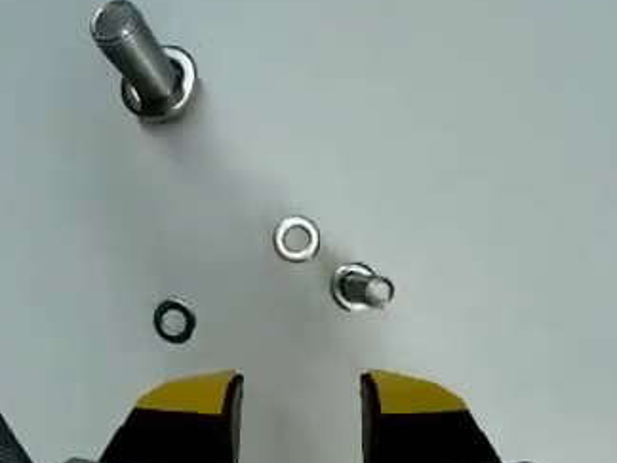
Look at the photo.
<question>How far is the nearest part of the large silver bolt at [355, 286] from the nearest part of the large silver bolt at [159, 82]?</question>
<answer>9.4 cm</answer>
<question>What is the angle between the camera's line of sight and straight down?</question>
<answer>6 degrees</answer>
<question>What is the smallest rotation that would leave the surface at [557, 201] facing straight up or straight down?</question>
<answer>0 degrees</answer>
